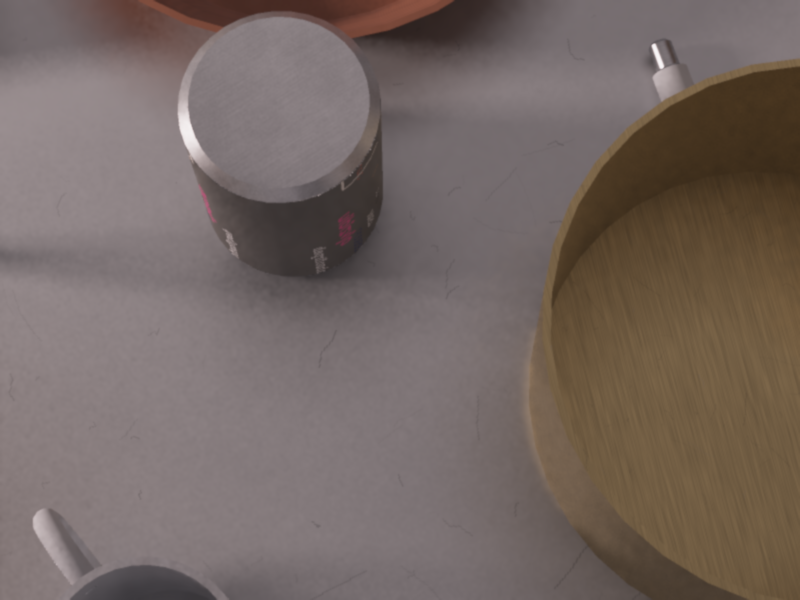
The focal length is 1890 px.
(1) Tell me the distance between the mug at (117, 574) and point (633, 453). I need it in centimetres.
Solution: 21.6
(2) Tell me the distance between point (442, 232) and the can at (285, 141). I need it in centimetres.
Solution: 12.5
(3) Tell me the distance between point (213, 492) and point (269, 27). I need it in centimetres.
Solution: 19.2
(4) Tell me the distance between point (301, 196) and point (283, 210). I need it in centimetres.
Solution: 1.3
(5) distance from camera to point (633, 453)? I need it in centimetres.
Solution: 75.9
(6) For this image, determine the depth of the can at (285, 141). I need it in centimetres.
Solution: 68.0
(7) If I'm looking through this camera, how far away is point (442, 232)? I need it in centimetres.
Solution: 78.6
(8) Report the depth value at the mug at (117, 574). I need it in centimetres.
Solution: 67.3
